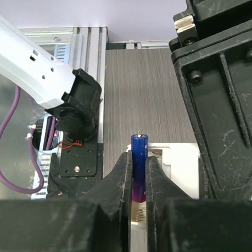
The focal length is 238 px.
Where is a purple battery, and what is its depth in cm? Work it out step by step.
Pixel: (139, 144)
Opposite edges: (139, 134), (139, 202)
Size in the image = 202 - 134 = 68 px
True size ≈ 3.8 cm
Distance from the camera = focal length · true size / size in the image = 238 · 3.8 / 68 = 13.3 cm
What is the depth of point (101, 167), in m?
0.462
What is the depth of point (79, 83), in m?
0.380
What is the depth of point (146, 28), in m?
0.649
